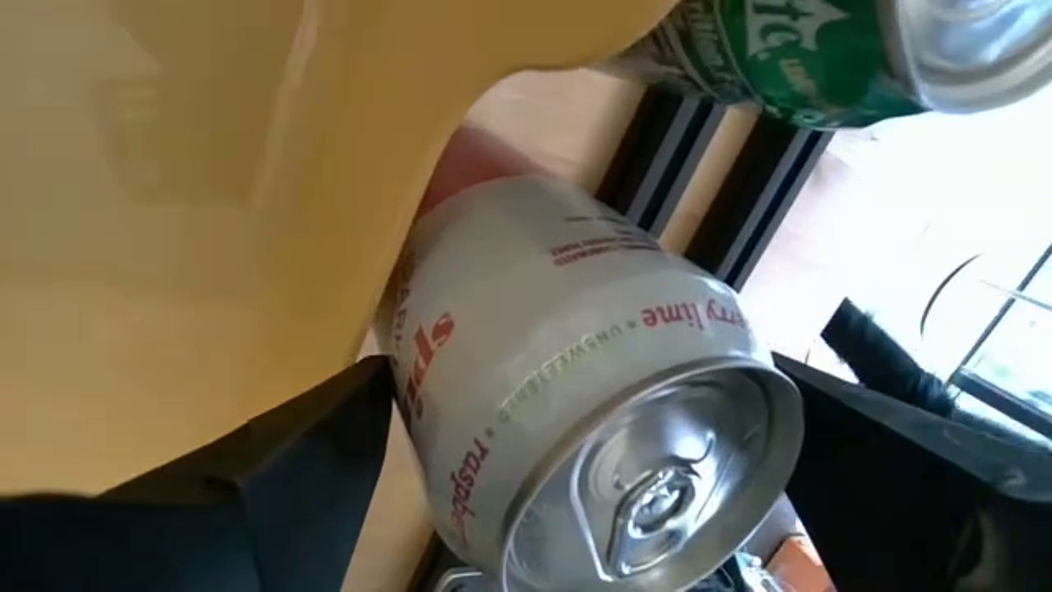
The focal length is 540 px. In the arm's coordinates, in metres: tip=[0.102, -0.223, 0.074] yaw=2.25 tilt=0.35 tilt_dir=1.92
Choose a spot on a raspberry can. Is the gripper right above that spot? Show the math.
Raspberry can: at (600, 403)
Spot straight below the gripper: (576, 387)
Offset right in the picture ≈ -0.010 m (as if seen from straight overhead; perspective puts the point's pixel right of the landing spot)
Offset up in the picture ≈ 0.020 m (as if seen from straight overhead; perspective puts the point's pixel below the landing spot)
Picture right, in the arm's axes = (cos(yaw), sin(yaw)) = (cos(2.25), sin(2.25)) = (-0.628, 0.778)
Picture up, in the arm's axes = (-sin(yaw), cos(yaw)) = (-0.778, -0.628)
Move = offset right × picture right + offset up × picture up = -0.010 × (-0.628, 0.778) + 0.020 × (-0.778, -0.628) = (-0.009, -0.020) m
Target = tip + move = (0.102, -0.223) + (-0.009, -0.020) = (0.093, -0.243) m
Distance to move = √((-0.009)² + (-0.020)²) = 0.022 m
Lined up (within 0.02 m)? 0.022 ≥ 0.02, so no
